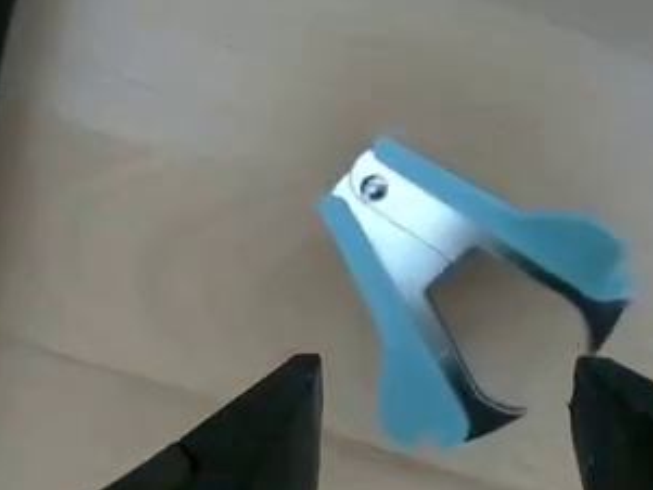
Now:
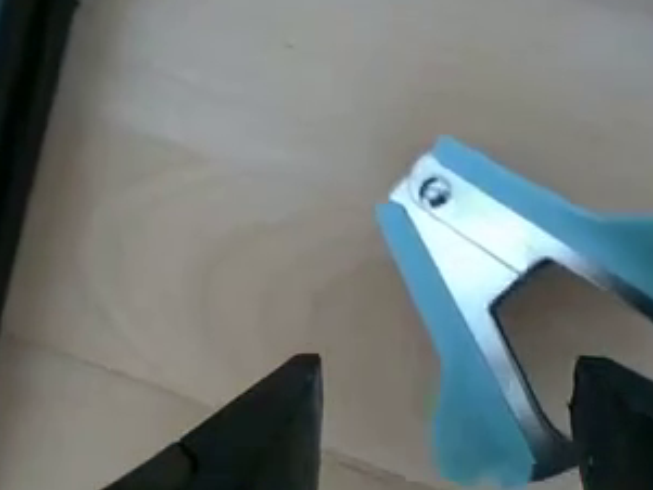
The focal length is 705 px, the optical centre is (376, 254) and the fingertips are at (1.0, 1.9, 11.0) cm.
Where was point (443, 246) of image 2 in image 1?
[383, 236]
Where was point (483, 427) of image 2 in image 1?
[423, 395]
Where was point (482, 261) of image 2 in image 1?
[419, 249]
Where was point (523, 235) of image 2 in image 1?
[455, 227]
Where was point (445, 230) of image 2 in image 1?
[385, 222]
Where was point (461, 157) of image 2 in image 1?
[397, 156]
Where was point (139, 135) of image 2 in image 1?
[86, 129]
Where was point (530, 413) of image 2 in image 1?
[461, 380]
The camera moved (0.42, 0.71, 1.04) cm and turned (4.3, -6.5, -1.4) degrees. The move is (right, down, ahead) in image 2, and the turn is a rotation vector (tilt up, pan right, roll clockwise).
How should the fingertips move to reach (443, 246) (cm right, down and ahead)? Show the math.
In image 1: (383, 236)
Lens distortion: small
With the camera's turn undone = (383, 236) rotated by (-4.3, 6.5, 1.4) degrees = (463, 290)
Parallax in y = 290 - 246 = 44 px
Pixels from centre = 290 - 254 = 36 px
Depth = (focal length × move down - pixels from centre × move ahead) / parallax = (705 × 0.71 - 36 × 1.04) / 44 = (500.55 - 37.44) / 44 = 463.11 / 44 = 10.5 cm
Right of the camera = (x - centre x) × depth / focal length = (443 - 376) × 10.5 / 705 = 1.0 cm
Down from the camera = (y - centre y) × depth / focal length = (246 - 254) × 10.5 / 705 = -0.1 cm
From the fingertips = (right, down, depth) - fingertips = (1.0, -0.1, 10.5) - (1.0, 1.9, 11.0) = (0.0, -2.0, -0.5) cm
Is that point where the fingertips would close? no
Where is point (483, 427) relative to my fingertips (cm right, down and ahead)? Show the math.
In image 1: (423, 395)
Lens distortion: small
With the camera's turn undone = (423, 395) rotated by (-4.3, 6.5, 1.4) degrees = (502, 456)
Parallax in y = 456 - 427 = 29 px
Pixels from centre = 456 - 254 = 202 px
Depth = (focal length × move down - pixels from centre × move ahead) / parallax = (705 × 0.71 - 202 × 1.04) / 29 = (500.55 - 210.08) / 29 = 290.47 / 29 = 10.0 cm
Right of the camera = (x - centre x) × depth / focal length = (483 - 376) × 10.0 / 705 = 1.5 cm
Down from the camera = (y - centre y) × depth / focal length = (427 - 254) × 10.0 / 705 = 2.5 cm
From the fingertips = (right, down, depth) - fingertips = (1.5, 2.5, 10.0) - (1.0, 1.9, 11.0) = (0.5, 0.6, -1.0) cm
Is that point where the fingertips would close? yes
